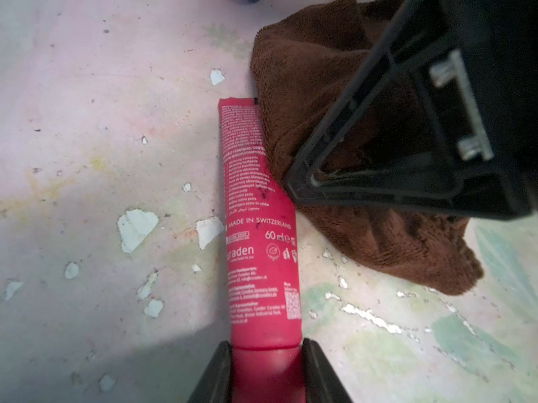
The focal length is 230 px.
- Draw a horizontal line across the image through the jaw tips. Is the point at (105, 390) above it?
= no
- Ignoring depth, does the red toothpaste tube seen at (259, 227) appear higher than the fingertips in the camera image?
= yes
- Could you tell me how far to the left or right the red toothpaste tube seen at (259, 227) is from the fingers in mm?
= left: 4
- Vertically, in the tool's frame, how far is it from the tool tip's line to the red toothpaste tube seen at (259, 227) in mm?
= up: 39
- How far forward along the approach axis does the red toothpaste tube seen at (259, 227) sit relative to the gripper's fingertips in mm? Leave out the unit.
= 23
